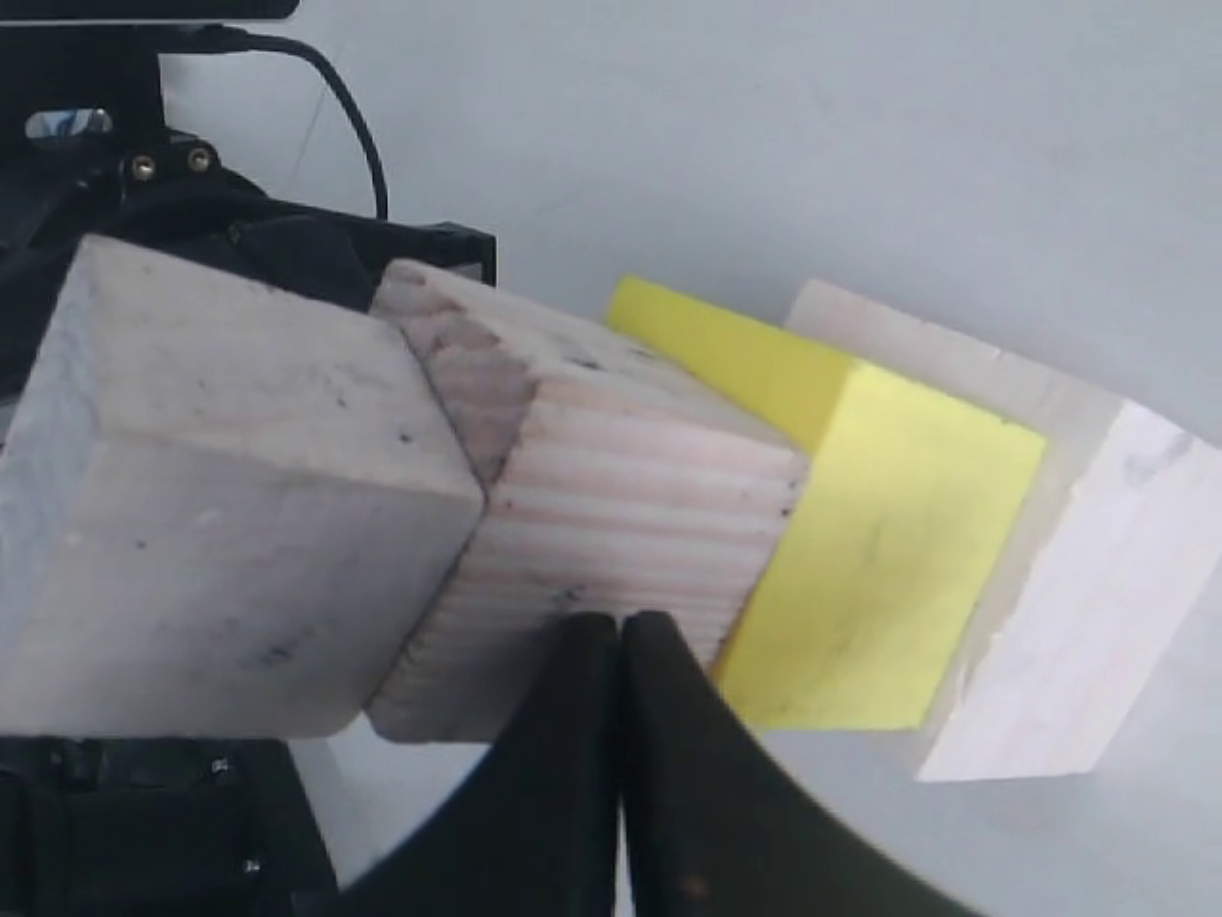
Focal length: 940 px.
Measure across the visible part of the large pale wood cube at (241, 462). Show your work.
Real size ≈ 5.6 cm
Endpoints: (241, 279), (241, 736)
Size in pixels = 736 - 279 = 457 px
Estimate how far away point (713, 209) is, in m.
0.375
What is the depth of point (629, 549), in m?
0.126
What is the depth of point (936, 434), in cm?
15.5
